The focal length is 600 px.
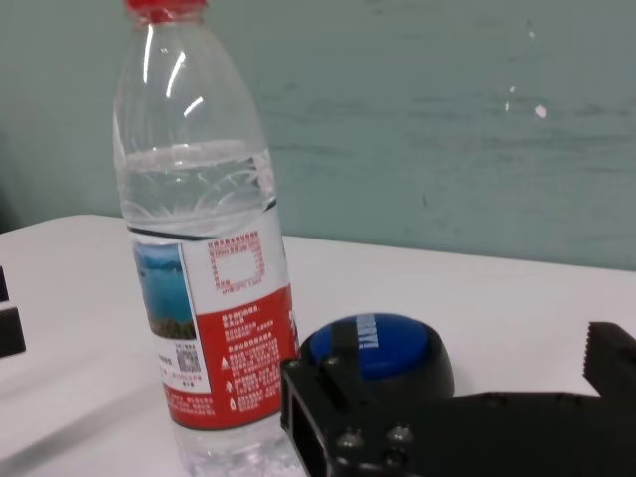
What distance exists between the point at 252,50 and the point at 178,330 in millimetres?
447

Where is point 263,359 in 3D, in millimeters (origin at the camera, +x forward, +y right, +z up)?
(255, -27, -48)

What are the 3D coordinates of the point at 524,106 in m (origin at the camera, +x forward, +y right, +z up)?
(0.473, 0.154, 0.109)

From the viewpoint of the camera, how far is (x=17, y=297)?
1.922 feet

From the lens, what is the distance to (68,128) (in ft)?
2.93

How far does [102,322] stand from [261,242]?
298 millimetres

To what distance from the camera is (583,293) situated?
432 mm

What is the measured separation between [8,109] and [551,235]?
0.88 meters

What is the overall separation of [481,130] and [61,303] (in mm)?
403

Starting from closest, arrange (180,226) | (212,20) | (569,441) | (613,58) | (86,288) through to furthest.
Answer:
(569,441) < (180,226) < (613,58) < (86,288) < (212,20)

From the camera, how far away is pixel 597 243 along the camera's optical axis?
0.47 meters

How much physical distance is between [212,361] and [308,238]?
1.365 feet

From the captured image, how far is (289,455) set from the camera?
27.2cm

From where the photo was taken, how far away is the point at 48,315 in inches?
20.78

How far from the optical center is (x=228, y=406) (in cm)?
25.4

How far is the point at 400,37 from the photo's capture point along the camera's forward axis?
1.701ft

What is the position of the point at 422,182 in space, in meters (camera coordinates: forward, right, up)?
(0.550, 0.088, 0.059)

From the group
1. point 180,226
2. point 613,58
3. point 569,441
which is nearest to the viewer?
point 569,441

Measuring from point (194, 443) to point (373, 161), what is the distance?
369 mm

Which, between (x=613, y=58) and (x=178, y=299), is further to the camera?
(x=613, y=58)

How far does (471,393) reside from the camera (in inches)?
12.91

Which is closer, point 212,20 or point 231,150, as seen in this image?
point 231,150

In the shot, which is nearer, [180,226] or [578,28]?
[180,226]
